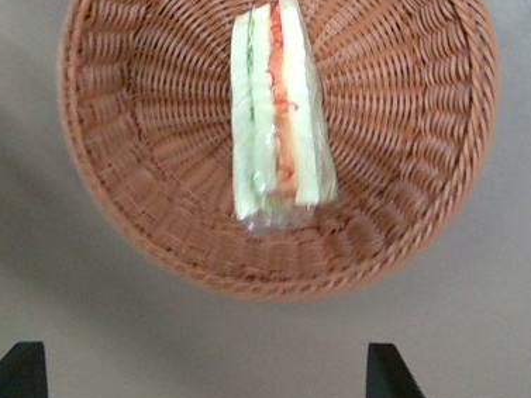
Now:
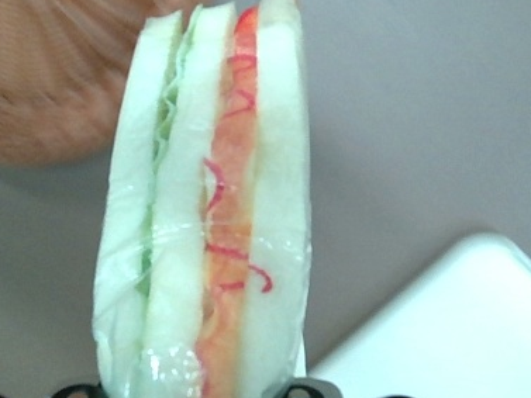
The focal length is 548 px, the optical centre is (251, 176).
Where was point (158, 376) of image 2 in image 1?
moved
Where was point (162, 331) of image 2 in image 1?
moved
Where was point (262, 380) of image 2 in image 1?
moved
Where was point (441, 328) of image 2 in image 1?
out of view
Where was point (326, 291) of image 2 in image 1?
out of view
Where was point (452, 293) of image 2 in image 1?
out of view
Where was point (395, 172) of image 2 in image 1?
out of view
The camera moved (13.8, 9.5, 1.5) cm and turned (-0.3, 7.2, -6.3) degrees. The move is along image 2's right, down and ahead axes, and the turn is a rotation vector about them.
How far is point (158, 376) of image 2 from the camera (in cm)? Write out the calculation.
Match in image 1: it moved, so can't triangulate
Estimated depth ~ 10.8 cm
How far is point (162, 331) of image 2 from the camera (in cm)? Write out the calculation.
Match in image 1: it moved, so can't triangulate
Estimated depth ~ 11.1 cm
